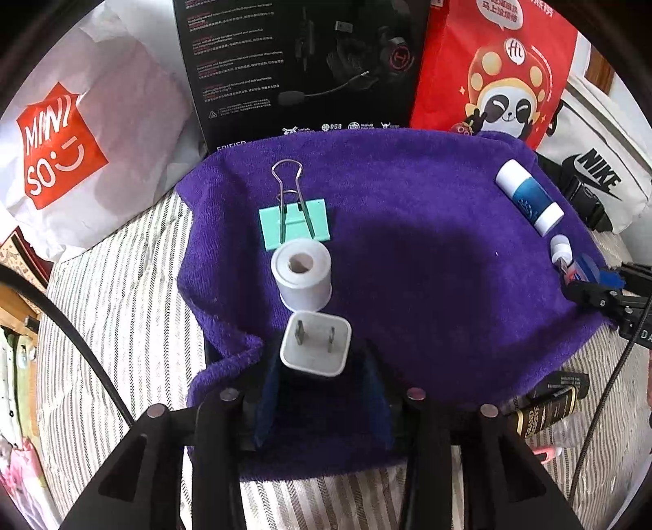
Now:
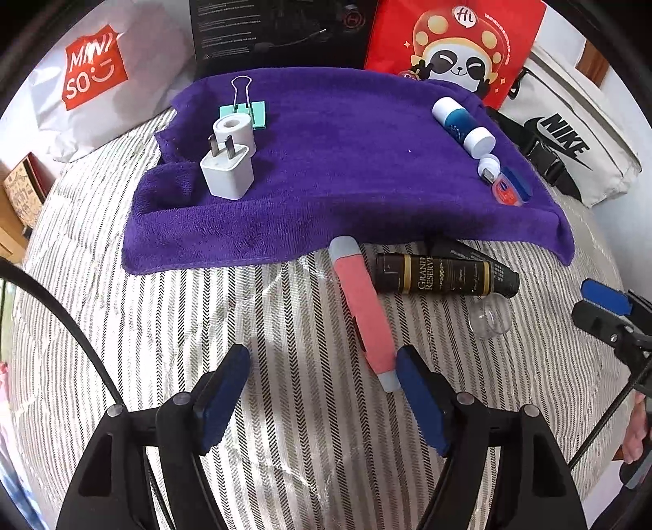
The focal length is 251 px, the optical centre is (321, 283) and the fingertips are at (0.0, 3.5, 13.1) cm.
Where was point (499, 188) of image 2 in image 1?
[572, 277]
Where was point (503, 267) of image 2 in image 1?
[581, 378]
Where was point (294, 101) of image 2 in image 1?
[350, 181]
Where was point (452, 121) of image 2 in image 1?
[522, 195]
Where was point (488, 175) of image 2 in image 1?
[563, 265]
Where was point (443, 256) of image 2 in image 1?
[543, 396]
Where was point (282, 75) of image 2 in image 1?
[329, 144]
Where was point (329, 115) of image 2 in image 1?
[400, 205]
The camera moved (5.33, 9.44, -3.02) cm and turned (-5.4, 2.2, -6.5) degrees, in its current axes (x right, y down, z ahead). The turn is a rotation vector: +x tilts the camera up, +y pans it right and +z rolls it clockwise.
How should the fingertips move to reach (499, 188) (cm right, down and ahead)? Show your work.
Match in image 1: (572, 277)
Lens distortion: too large to triangulate
Estimated depth ≈ 17.4 cm
Right of the camera ≈ 16.2 cm
Down from the camera ≈ -8.7 cm
From the fingertips = (right, down, depth) - fingertips = (16.2, -8.7, 17.4) - (0.0, 3.5, 13.1) = (16.2, -12.2, 4.3) cm
Would closing now pinch that exact spot? no
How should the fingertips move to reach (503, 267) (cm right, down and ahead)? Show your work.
Match in image 1: (581, 378)
Lens distortion: too large to triangulate
Estimated depth ≈ 14.5 cm
Right of the camera ≈ 13.0 cm
Down from the camera ≈ -1.1 cm
From the fingertips = (right, down, depth) - fingertips = (13.0, -1.1, 14.5) - (0.0, 3.5, 13.1) = (13.0, -4.6, 1.4) cm
Would closing now pinch that exact spot? no
